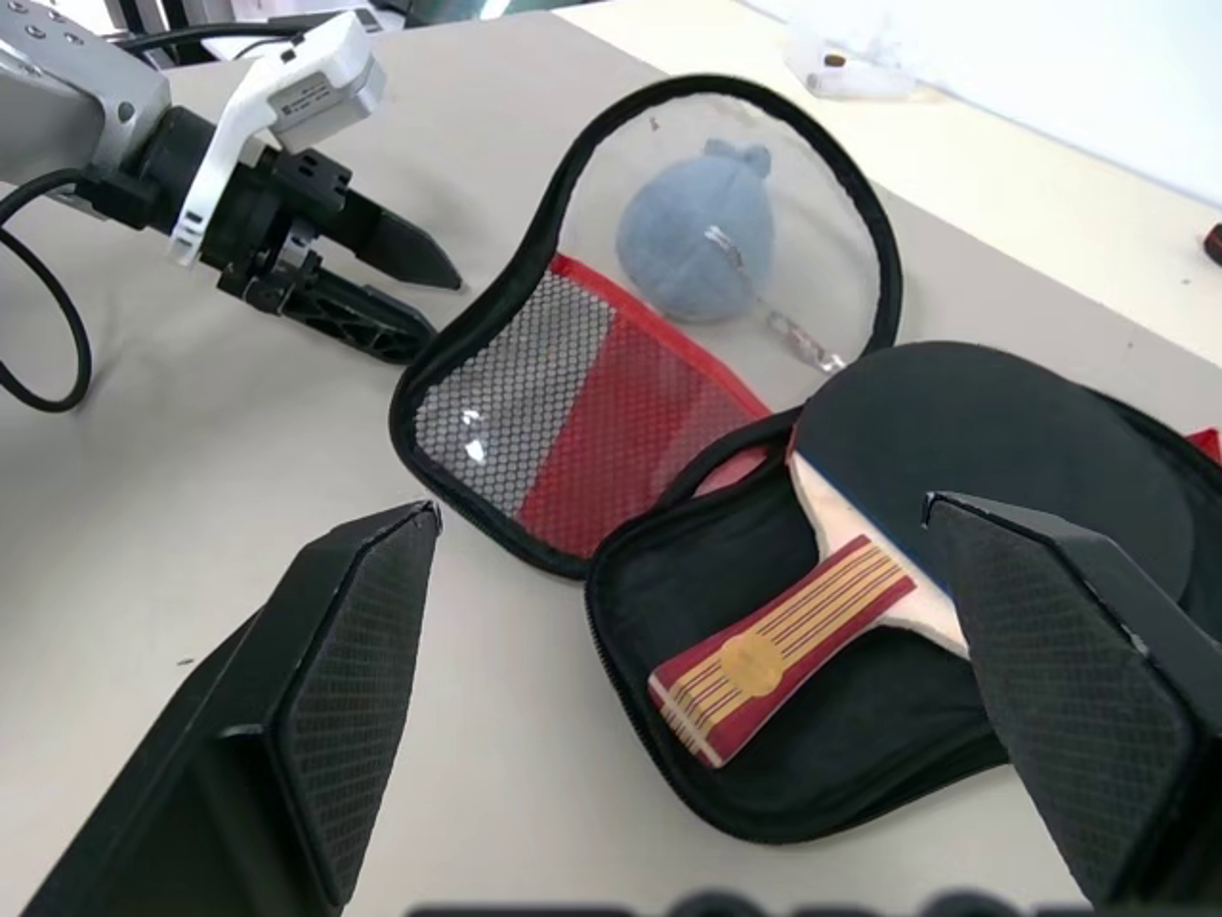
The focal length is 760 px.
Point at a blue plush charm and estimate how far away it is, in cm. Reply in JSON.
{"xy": [697, 234], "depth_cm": 36.0}
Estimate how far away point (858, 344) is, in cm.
36.0
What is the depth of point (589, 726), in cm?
23.4
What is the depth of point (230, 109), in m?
0.271
